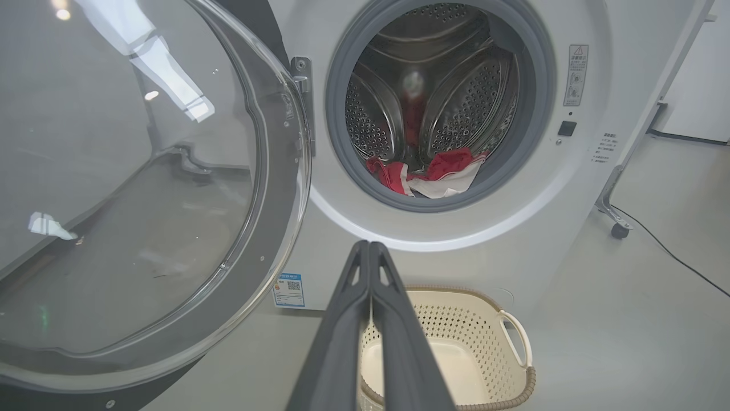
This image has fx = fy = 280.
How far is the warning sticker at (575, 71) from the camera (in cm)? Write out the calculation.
Physical span: about 7.2 cm
Edges: (572, 105), (579, 44)
Span in pixels = sqrt((579 - 572)^2 + (105 - 44)^2) = 61 px
Distance from the camera = focal length * physical span / span in pixels = 280 * 7.2 / 61 = 33.0 cm
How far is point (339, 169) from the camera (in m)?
0.425
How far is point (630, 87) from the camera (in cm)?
33.5
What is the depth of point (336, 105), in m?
0.378
